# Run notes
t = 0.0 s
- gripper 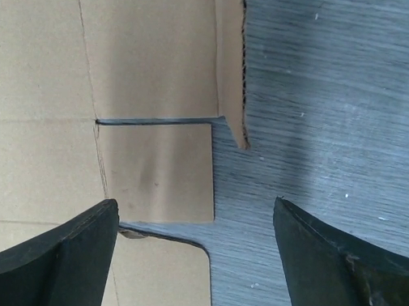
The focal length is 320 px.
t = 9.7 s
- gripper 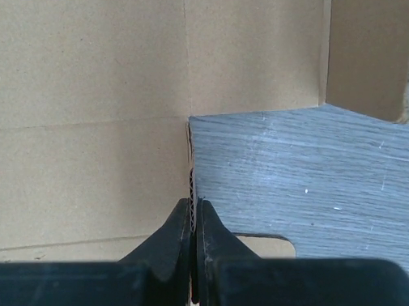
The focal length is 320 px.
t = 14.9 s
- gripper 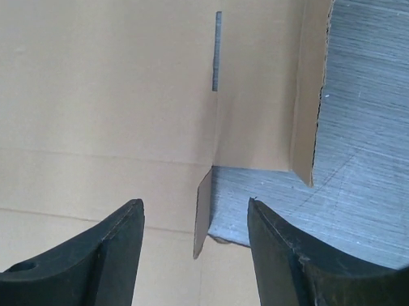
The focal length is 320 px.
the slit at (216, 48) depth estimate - 252 mm.
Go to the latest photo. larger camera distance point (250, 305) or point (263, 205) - Point (250, 305).
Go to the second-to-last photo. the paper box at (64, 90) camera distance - 140 mm.
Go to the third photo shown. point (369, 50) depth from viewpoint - 234 mm.
